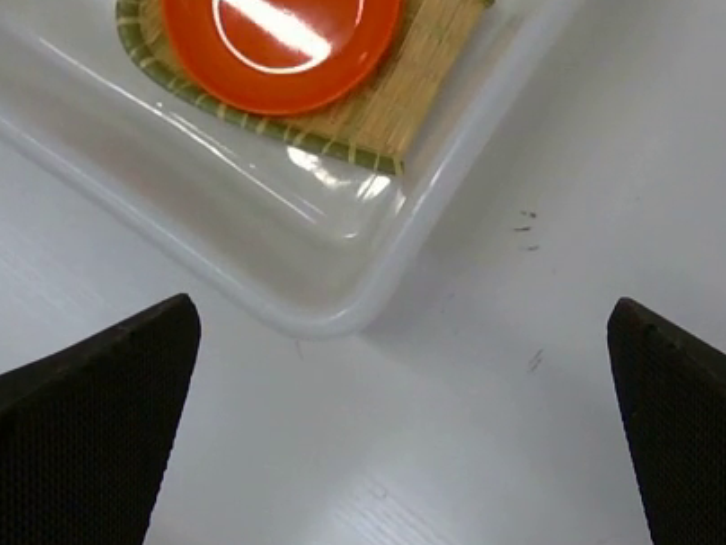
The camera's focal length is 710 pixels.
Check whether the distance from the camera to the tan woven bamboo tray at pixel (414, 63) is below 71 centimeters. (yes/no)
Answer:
Yes.
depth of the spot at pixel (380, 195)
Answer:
Roughly 46.7 centimeters.
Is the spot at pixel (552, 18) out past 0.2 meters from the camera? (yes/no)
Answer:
Yes.
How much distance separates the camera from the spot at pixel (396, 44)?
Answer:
42.7 centimeters or so.
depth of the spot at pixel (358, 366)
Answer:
The camera is 48.6 centimeters from the spot at pixel (358, 366).
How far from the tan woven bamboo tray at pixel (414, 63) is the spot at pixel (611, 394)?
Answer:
My estimate is 25.6 centimeters.
